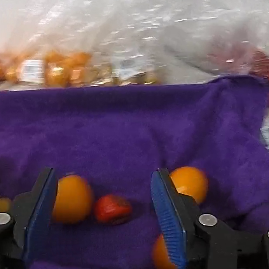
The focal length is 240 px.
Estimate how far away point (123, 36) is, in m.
0.314
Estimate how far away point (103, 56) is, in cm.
33.3
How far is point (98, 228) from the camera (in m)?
0.167
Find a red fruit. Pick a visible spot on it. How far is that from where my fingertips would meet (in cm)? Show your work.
Where the fingertips would meet: pixel (106, 179), depth ≈ 12.9 cm
Red fruit: pixel (112, 209), depth ≈ 16.0 cm
Forward = object depth - fingertip depth = 16.0 - 12.9 = 3.1 cm
Right of the fingertips ≈ 0.5 cm
Down from the fingertips ≈ 3.1 cm
Straight-line distance = sqrt(forward^2 + right^2 + down^2) = sqrt(3.1^2 + 0.5^2 + 3.1^2) = 4.4 cm
